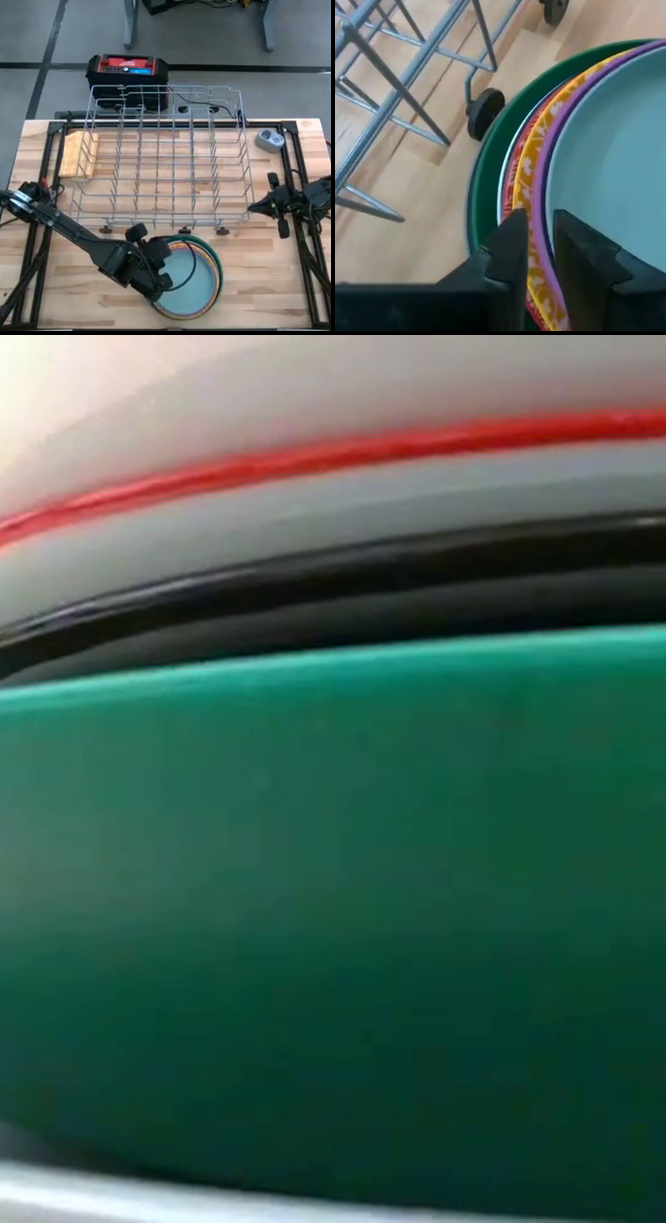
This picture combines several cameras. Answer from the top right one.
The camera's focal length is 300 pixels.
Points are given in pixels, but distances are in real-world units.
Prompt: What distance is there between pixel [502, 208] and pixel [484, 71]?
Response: Roughly 0.145 metres.

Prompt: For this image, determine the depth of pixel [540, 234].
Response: Roughly 0.137 metres.

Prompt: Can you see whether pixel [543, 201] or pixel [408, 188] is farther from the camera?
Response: Pixel [408, 188].

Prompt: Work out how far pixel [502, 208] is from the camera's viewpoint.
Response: Roughly 0.194 metres.

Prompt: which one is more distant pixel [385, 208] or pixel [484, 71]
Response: Pixel [484, 71].

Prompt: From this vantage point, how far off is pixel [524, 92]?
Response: Roughly 0.227 metres.

